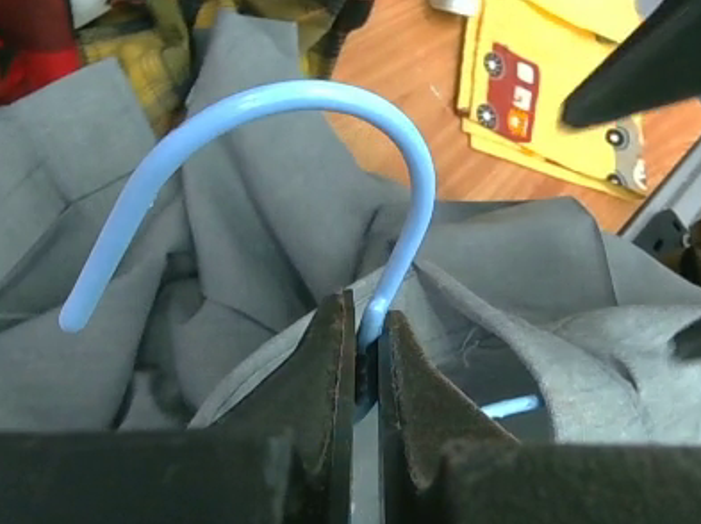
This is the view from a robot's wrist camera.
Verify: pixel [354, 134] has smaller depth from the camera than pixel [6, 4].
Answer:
No
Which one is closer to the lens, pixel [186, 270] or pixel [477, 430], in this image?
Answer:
Pixel [477, 430]
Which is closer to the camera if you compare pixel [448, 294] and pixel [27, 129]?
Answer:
Pixel [448, 294]
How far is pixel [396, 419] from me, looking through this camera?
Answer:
About 8.6 cm
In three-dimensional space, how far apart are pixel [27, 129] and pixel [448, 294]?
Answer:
About 22.7 cm
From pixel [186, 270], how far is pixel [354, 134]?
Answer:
About 17.0 cm
